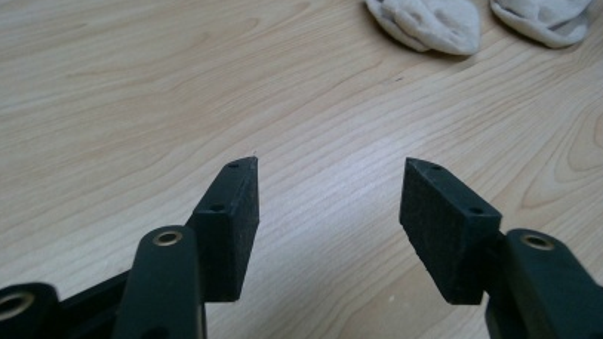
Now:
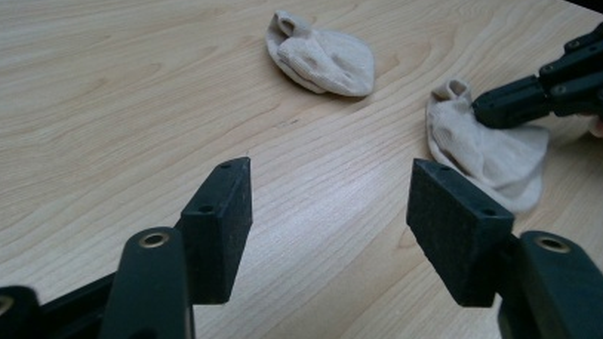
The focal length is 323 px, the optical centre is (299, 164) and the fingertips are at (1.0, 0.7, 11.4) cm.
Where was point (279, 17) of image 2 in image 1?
out of view
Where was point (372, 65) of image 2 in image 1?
[477, 23]
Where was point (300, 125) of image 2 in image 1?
[405, 82]
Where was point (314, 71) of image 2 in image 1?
[421, 27]
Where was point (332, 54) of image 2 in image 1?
[436, 9]
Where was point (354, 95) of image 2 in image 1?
[461, 53]
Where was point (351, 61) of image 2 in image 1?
[457, 17]
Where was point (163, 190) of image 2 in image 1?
[282, 139]
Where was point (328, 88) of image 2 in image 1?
[433, 45]
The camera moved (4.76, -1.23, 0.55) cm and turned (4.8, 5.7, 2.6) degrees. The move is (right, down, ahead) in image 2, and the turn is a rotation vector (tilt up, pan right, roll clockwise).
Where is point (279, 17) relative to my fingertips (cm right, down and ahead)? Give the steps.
In image 1: out of view, so can't triangulate
Estimated depth ≈ 25.4 cm
Right of the camera = (x - centre x) * depth / focal length = (279 - 299) * 25.4 / 323 = -1.6 cm
Down from the camera = (y - centre y) * depth / focal length = (17 - 164) * 25.4 / 323 = -11.6 cm
From the fingertips = (right, down, depth) - fingertips = (-1.6, -11.6, 25.4) - (1.0, 0.7, 11.4) = (-2.6, -12.3, 14.0) cm
Is that point where the fingertips would close? no
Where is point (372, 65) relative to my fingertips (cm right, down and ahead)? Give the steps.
In image 1: (477, 23)
Lens distortion: small
Without the rotation = (477, 23) rotated by (-4.8, -5.7, -2.6) degrees = (427, 53)
Disparity in x = 427 - 372 = 55 px
Pixels from centre = 427 - 299 = 128 px
Depth = (focal length * move right - pixels from centre * move ahead) / disparity = (323 * 4.76 - 128 * 0.55) / 55 = (1537.48 - 70.4) / 55 = 1467.08 / 55 = 26.7 cm
Right of the camera = (x - centre x) * depth / focal length = (372 - 299) * 26.7 / 323 = 6.0 cm
Down from the camera = (y - centre y) * depth / focal length = (65 - 164) * 26.7 / 323 = -8.2 cm
From the fingertips = (right, down, depth) - fingertips = (6.0, -8.2, 26.7) - (1.0, 0.7, 11.4) = (5.0, -8.9, 15.3) cm
Is that point where the fingertips would close? no
